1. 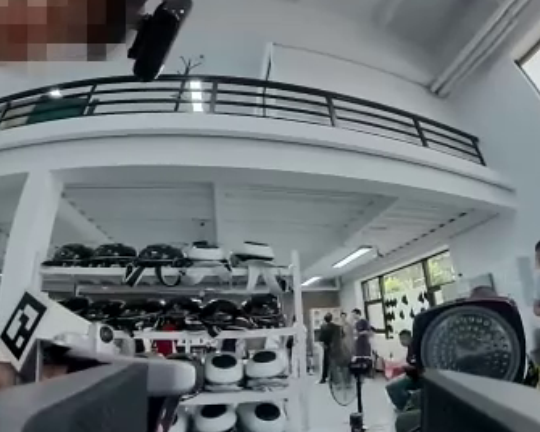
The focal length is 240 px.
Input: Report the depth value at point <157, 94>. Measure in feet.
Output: 8.2
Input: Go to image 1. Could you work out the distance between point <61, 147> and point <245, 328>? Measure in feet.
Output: 7.0
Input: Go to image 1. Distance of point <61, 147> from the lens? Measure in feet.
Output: 5.7
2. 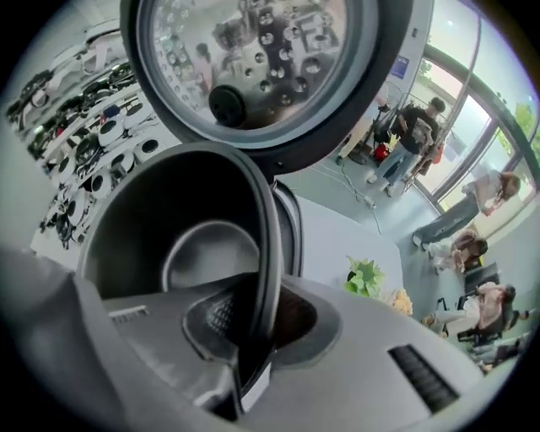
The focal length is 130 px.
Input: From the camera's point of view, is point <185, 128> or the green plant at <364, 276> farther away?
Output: green plant at <364, 276>
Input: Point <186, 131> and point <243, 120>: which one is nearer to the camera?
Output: point <243, 120>
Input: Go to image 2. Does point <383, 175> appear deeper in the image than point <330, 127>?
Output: Yes
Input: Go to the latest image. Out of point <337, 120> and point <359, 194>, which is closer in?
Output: point <337, 120>
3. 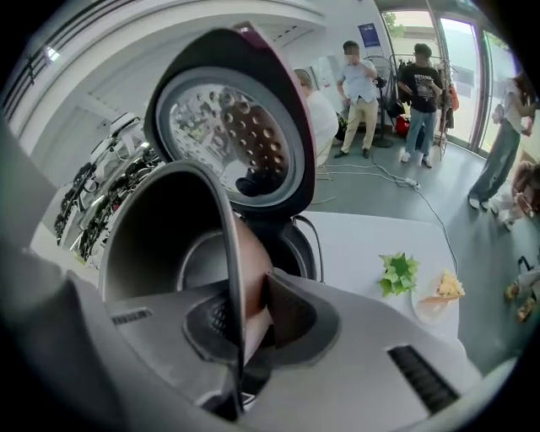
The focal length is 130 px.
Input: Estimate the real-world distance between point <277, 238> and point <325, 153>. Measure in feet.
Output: 3.6
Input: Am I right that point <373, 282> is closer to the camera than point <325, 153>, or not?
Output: Yes
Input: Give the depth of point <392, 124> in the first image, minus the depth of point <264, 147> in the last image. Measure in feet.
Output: 9.0
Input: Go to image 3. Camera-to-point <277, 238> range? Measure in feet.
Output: 0.8
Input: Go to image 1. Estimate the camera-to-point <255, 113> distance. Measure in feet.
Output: 8.5
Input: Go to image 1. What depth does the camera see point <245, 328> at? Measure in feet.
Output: 4.9
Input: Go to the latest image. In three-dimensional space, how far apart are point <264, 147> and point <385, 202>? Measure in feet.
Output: 5.0
